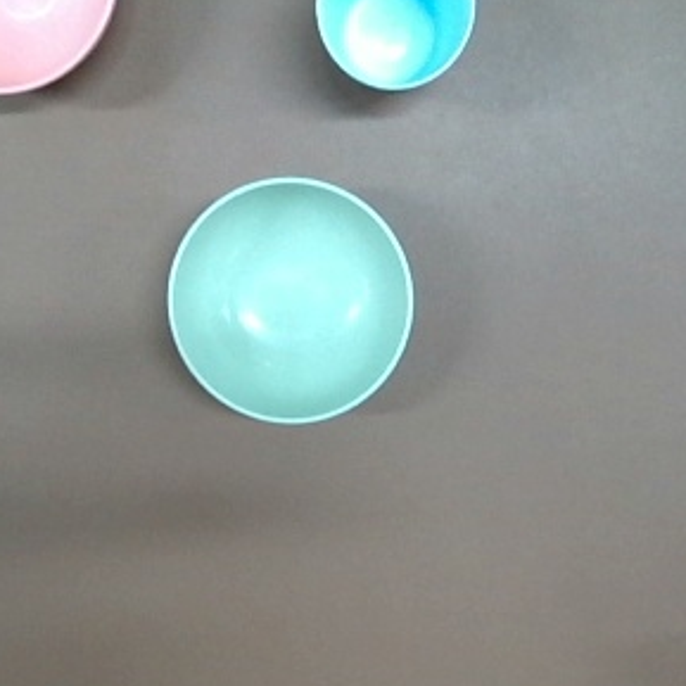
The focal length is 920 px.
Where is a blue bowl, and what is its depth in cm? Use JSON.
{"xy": [395, 3], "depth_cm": 51.8}
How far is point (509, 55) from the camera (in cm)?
52.6
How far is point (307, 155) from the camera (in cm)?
54.3
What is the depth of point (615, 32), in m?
0.52
